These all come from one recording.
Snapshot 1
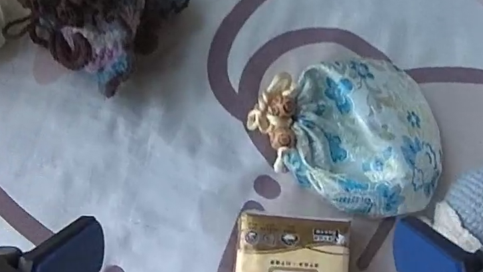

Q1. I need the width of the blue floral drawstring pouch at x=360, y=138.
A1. 102 mm.

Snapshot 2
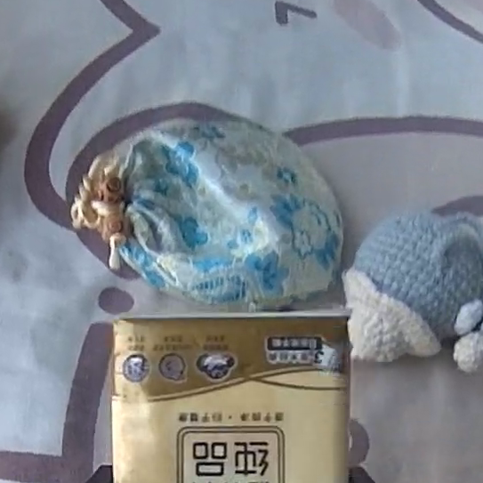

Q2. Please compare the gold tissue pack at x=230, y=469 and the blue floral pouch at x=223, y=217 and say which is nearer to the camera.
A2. The gold tissue pack.

